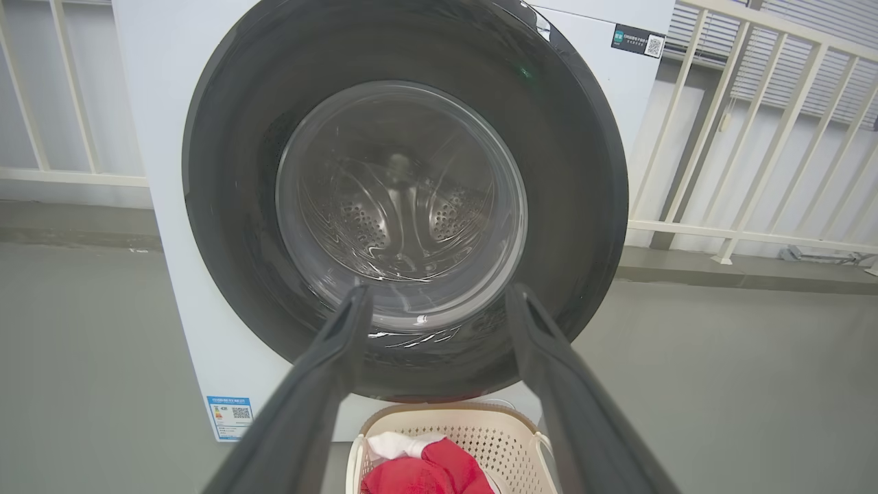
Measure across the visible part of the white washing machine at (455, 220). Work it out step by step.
Real size ≈ 53.9 cm
Edges: (158, 220), (625, 220)
Size in the image = 625 − 158 = 467 px
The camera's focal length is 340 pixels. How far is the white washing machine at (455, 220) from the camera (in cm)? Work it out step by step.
Distance = focal length × real size ÷ size in the image = 340 × 53.9 ÷ 467 = 39.2 cm
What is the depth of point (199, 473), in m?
0.53
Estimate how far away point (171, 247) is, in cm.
41.3
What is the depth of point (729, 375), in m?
0.89
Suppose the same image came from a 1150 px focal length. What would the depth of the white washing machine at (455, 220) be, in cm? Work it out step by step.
Distance = focal length × real size ÷ size in the image = 1150 × 53.9 ÷ 467 = 132.7 cm
